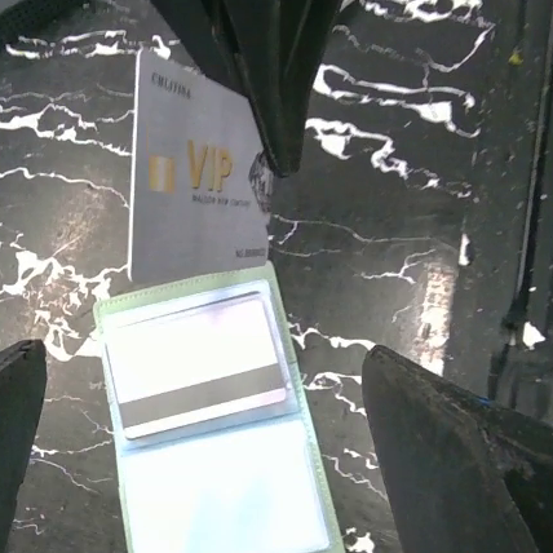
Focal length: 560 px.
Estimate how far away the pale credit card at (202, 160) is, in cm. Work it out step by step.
True span ≈ 5.3 cm
Endpoints: (198, 274), (206, 78)
Span in pixels = √((206 - 198)² + (274 - 78)²) = 196 px
Depth = focal length × true span / span in pixels = 560 × 5.3 / 196 = 15.1 cm
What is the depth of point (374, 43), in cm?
34.3
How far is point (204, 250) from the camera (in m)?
0.161
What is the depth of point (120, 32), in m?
0.371
